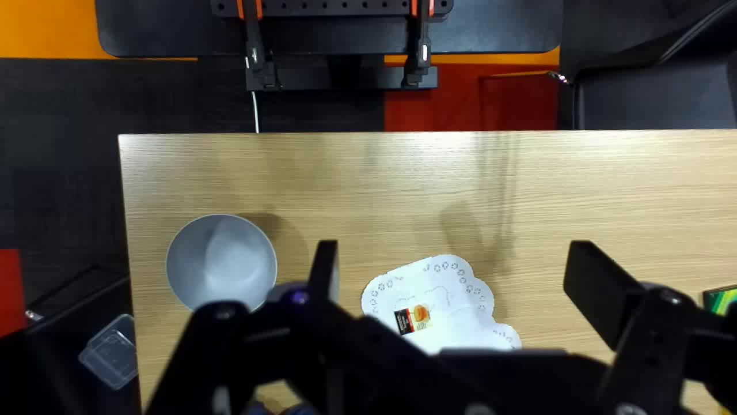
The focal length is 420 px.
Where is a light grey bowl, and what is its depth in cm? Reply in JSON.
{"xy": [221, 255], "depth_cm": 71.2}
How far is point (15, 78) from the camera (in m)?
1.32
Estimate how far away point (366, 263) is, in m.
0.75
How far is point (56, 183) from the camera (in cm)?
137.0
